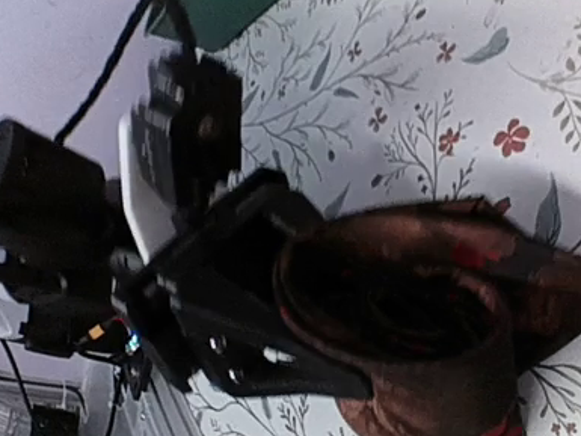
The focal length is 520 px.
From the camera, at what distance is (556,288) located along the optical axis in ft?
0.457

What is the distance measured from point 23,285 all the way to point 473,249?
26.5 cm

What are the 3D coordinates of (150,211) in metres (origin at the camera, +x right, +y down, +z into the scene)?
(-0.058, -0.002, 0.209)

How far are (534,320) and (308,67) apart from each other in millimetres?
262

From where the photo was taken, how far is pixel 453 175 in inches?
8.65

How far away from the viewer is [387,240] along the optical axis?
170 mm

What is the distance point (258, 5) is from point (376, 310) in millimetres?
369

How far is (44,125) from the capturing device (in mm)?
675

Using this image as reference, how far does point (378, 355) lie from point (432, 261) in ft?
0.130

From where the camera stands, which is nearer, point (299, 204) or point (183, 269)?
point (183, 269)

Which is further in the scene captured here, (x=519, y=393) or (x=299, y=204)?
(x=299, y=204)

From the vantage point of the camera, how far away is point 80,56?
665mm

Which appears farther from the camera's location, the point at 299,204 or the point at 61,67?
the point at 61,67

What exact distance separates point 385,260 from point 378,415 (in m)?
0.052

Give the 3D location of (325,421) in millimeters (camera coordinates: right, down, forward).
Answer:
(16, 108, 260)

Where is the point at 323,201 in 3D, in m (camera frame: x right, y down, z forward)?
(0.020, -0.010, 0.304)

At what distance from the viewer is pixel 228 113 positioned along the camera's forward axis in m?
0.184

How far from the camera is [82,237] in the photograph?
9.53 inches

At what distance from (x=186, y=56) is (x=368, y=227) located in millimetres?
84

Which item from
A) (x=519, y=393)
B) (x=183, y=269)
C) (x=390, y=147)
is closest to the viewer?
(x=519, y=393)

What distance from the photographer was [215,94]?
0.170 m

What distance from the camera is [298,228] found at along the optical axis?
0.214 metres

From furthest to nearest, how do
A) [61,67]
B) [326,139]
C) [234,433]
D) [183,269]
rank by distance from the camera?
[61,67], [234,433], [326,139], [183,269]
